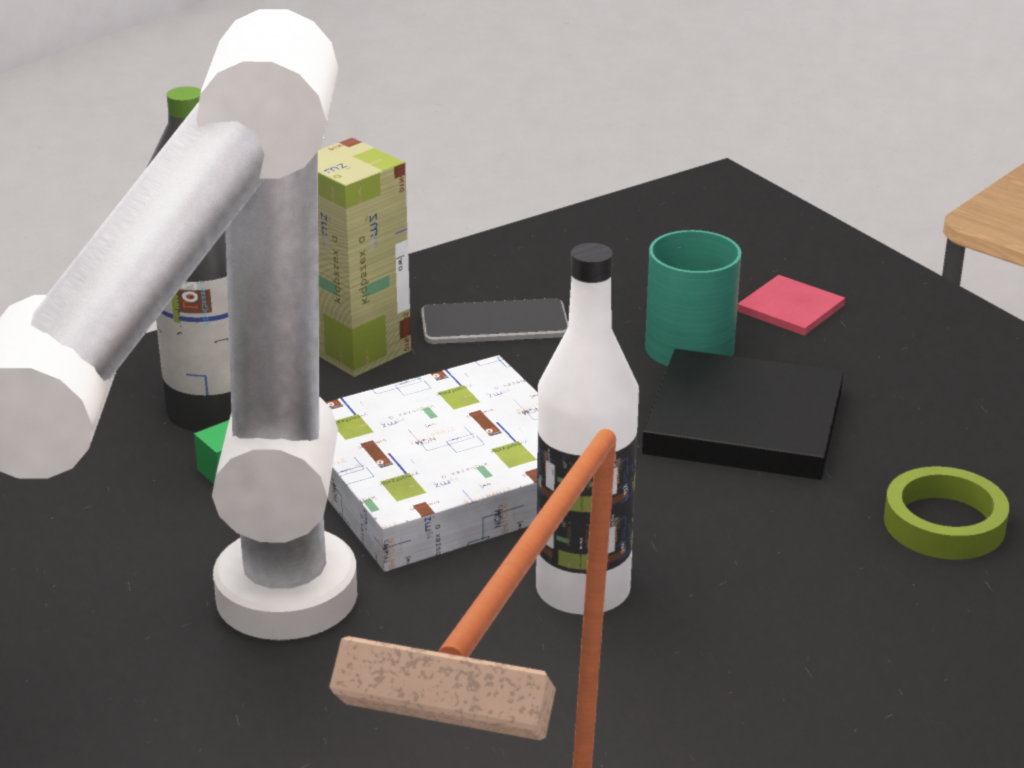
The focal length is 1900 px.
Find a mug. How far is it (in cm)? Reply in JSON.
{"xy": [692, 296], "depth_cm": 177.3}
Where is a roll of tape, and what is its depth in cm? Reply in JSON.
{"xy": [940, 535], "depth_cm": 155.0}
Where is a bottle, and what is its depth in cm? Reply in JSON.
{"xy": [568, 423], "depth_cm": 140.8}
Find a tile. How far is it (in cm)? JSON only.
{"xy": [791, 304], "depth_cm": 190.7}
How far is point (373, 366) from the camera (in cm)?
181.5
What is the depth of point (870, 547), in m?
1.574
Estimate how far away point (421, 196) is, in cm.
387.5
